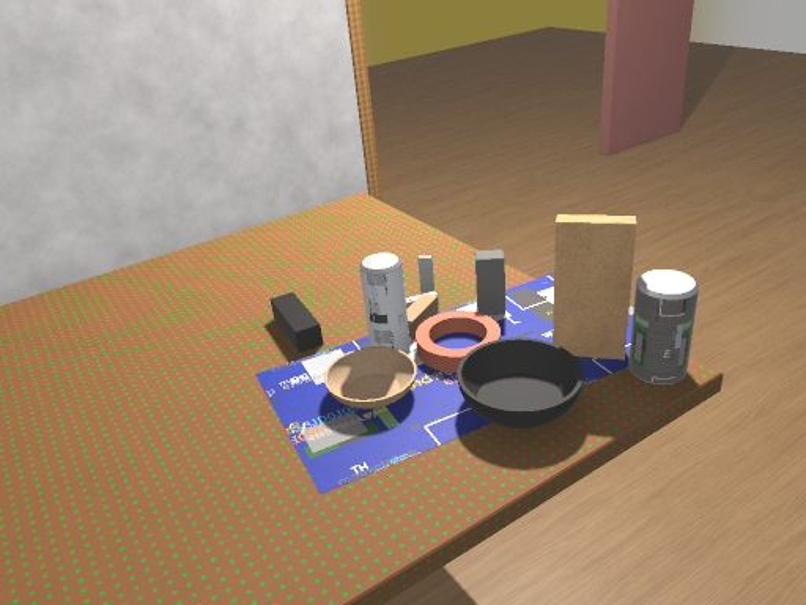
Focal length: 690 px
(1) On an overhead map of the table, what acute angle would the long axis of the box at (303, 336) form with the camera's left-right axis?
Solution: 63 degrees
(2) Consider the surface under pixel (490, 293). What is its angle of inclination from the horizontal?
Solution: 90 degrees
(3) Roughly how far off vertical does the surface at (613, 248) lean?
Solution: 0 degrees
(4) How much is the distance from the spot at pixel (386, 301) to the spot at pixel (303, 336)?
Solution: 5.7 in
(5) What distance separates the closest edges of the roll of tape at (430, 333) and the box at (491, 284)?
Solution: 1.1 in
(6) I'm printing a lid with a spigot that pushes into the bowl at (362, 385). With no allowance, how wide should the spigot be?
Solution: 4.1 in
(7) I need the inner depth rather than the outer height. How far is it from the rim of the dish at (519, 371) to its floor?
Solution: 1.5 in
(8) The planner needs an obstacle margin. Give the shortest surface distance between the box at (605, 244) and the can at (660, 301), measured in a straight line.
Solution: 0.3 in
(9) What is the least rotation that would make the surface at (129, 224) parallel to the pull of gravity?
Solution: 0 degrees
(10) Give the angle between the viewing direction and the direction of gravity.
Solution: 60 degrees
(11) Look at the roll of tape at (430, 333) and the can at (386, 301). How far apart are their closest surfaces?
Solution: 0.3 in
